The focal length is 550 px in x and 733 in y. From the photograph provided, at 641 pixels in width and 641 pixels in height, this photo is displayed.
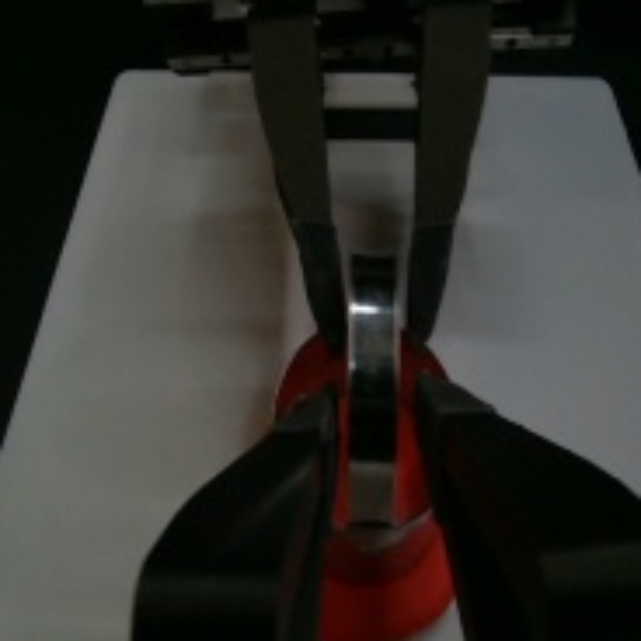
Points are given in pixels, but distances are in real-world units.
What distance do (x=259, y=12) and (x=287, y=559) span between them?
0.440 feet

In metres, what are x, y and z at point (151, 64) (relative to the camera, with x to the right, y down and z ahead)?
(-0.097, -0.111, 0.321)

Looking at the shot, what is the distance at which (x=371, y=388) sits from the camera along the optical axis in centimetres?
13.0

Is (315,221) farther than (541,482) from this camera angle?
Yes

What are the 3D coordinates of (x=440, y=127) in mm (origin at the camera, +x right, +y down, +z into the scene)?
(39, -47, 177)

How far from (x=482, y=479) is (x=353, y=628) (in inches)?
3.76

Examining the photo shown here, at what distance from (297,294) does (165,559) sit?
17.3cm

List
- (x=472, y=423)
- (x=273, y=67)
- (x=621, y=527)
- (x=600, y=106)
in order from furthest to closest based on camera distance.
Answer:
(x=600, y=106), (x=273, y=67), (x=472, y=423), (x=621, y=527)

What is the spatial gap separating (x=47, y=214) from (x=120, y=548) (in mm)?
138

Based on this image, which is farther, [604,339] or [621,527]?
[604,339]

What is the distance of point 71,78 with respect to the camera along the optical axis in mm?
317

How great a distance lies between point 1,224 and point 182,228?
0.09 meters

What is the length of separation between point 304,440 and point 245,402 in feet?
0.38

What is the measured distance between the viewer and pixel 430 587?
174mm

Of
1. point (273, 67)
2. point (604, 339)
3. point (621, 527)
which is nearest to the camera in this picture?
point (621, 527)

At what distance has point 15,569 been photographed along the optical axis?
7.55 inches

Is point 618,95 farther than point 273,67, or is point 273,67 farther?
point 618,95

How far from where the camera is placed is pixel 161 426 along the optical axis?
0.22 m

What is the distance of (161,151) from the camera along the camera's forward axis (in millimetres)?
287

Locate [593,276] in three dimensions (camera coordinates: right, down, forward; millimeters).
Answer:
(127, -15, 246)

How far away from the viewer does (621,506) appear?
77mm

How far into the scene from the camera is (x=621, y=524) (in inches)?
2.88

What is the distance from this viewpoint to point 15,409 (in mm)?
221
